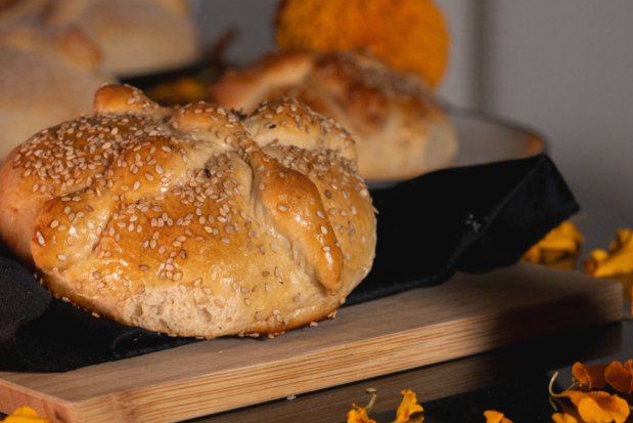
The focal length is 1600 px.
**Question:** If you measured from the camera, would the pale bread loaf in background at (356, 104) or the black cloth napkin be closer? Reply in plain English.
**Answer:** The black cloth napkin sits closer.

